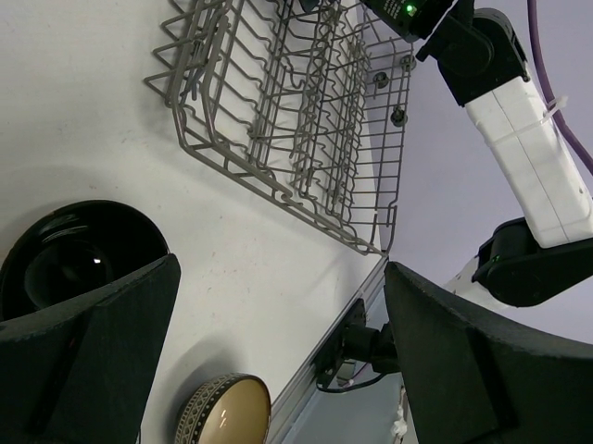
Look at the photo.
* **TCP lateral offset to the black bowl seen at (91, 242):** 14 centimetres to the left
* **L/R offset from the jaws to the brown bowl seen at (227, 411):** 7 centimetres to the left
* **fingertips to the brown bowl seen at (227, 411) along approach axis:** 1 centimetre
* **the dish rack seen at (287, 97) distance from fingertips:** 40 centimetres
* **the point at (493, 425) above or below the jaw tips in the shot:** below
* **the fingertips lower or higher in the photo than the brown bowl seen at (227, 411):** higher
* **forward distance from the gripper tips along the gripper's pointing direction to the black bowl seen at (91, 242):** 7 centimetres
